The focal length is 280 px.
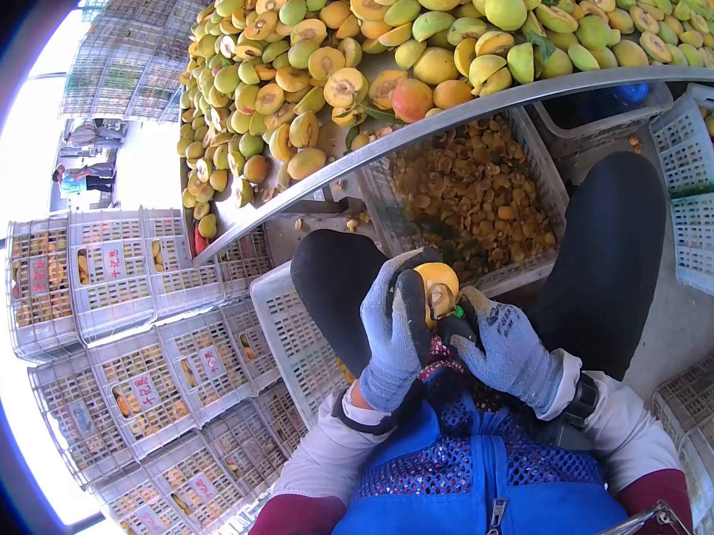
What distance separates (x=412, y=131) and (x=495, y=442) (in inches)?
13.76

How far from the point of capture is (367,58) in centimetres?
37.0

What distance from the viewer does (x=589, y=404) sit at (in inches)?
6.91

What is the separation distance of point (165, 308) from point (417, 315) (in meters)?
0.800

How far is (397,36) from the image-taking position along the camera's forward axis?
11.37 inches

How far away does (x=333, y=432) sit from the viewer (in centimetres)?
27.6

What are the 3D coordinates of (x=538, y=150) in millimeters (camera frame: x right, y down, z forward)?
(309, -211, 371)

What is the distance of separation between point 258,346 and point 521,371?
0.964m

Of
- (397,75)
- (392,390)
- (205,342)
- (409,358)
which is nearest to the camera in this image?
(409,358)

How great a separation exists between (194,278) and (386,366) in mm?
794

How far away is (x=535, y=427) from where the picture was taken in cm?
20.1

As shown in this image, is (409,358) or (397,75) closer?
(409,358)

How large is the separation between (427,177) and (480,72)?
391mm

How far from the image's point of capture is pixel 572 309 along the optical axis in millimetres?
268

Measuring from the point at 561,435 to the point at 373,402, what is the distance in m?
0.192

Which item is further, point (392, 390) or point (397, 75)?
point (397, 75)

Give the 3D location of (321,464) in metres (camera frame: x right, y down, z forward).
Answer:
(-0.053, 0.238, 0.270)

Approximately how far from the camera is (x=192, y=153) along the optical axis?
586 mm

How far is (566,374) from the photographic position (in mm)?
191

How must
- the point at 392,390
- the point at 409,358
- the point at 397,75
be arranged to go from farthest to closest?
the point at 397,75
the point at 392,390
the point at 409,358

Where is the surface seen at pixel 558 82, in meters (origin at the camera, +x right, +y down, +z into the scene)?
(0.233, -0.234, 0.208)

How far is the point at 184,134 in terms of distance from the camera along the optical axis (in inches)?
24.33
